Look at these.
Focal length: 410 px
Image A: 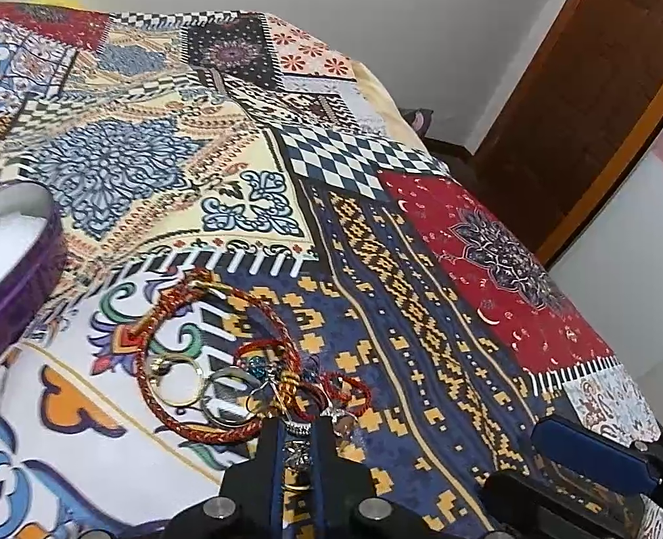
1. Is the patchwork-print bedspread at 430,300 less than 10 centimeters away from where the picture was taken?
No.
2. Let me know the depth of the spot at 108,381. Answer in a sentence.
In camera coordinates, the spot at 108,381 has a depth of 11.8 centimeters.
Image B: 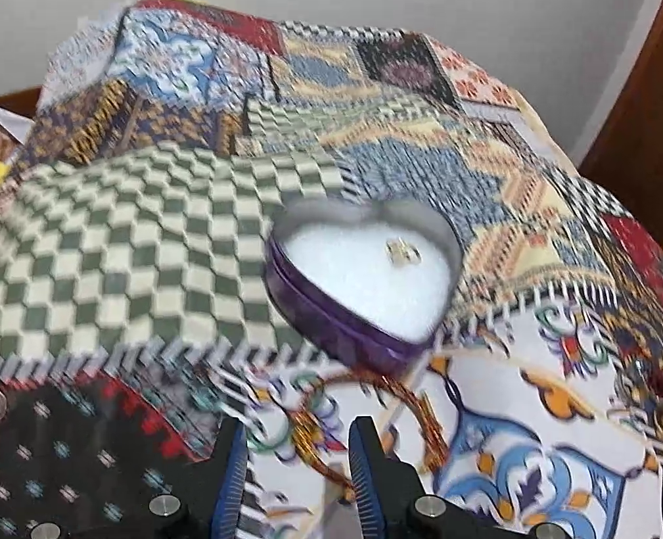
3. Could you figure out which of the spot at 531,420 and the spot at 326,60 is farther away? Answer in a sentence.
Between the spot at 531,420 and the spot at 326,60, the greater distance from the camera belongs to the spot at 326,60.
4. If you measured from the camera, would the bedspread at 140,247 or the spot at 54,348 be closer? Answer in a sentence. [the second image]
Between the bedspread at 140,247 and the spot at 54,348, the one that comes first in depth is the spot at 54,348.
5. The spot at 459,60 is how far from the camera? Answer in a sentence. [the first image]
The photo places the spot at 459,60 at a depth of 172.5 centimeters.
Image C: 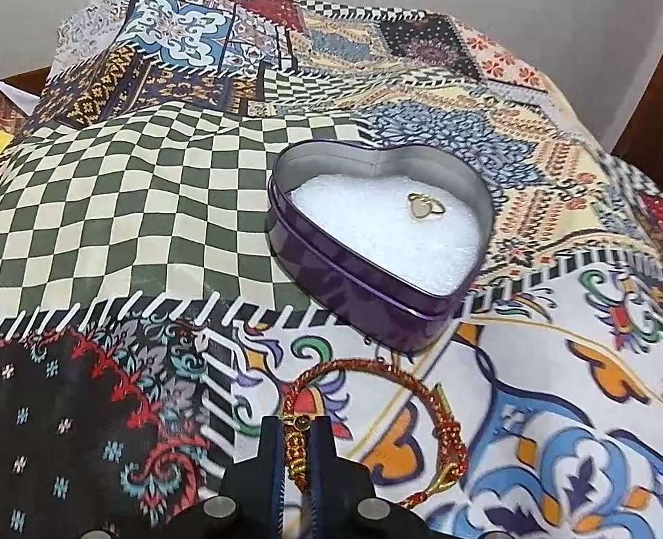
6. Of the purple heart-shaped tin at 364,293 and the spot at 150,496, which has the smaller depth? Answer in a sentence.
When the purple heart-shaped tin at 364,293 and the spot at 150,496 are compared by distance to the camera, the closer is the spot at 150,496.
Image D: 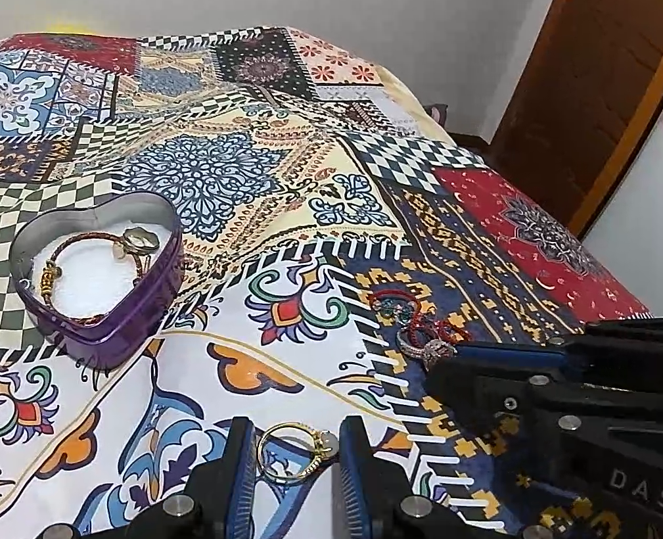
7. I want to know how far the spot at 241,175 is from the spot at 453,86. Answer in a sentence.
The 3D distance between the spot at 241,175 and the spot at 453,86 comes to 194.8 centimeters.
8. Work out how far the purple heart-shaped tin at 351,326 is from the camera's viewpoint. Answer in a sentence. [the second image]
The depth of the purple heart-shaped tin at 351,326 is 17.2 centimeters.
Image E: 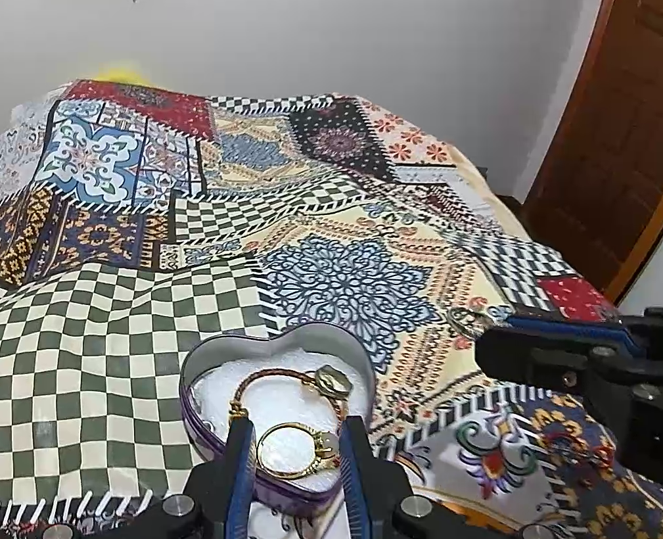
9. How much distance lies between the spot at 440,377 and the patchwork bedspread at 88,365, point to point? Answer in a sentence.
The vector from the spot at 440,377 to the patchwork bedspread at 88,365 has a length of 20.7 centimeters.
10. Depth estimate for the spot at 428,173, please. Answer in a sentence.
The distance from the camera to the spot at 428,173 comes out to 67.1 centimeters.
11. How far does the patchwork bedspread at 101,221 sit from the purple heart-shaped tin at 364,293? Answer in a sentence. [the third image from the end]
Between the purple heart-shaped tin at 364,293 and the patchwork bedspread at 101,221, the distance is 12.0 centimeters.
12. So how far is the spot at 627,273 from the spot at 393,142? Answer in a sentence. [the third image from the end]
The 3D distance between the spot at 627,273 and the spot at 393,142 comes to 15.7 centimeters.
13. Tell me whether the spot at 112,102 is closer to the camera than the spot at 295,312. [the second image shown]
No.
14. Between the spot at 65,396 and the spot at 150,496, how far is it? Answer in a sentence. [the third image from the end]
The direct distance between the spot at 150,496 and the spot at 65,396 works out to 5.4 centimeters.
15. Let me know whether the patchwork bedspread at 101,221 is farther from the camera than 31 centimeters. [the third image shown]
No.
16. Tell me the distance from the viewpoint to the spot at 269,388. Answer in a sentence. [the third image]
The photo places the spot at 269,388 at a depth of 13.2 centimeters.
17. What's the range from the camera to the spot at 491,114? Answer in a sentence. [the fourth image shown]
The spot at 491,114 has a depth from the camera of 210.5 centimeters.
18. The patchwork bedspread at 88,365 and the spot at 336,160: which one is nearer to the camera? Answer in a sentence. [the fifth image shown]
From the camera's viewpoint, the closer of the patchwork bedspread at 88,365 and the spot at 336,160 is the patchwork bedspread at 88,365.
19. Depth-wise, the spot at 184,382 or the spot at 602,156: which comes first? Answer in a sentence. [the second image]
Between the spot at 602,156 and the spot at 184,382, the nearer to the camera turns out to be the spot at 184,382.
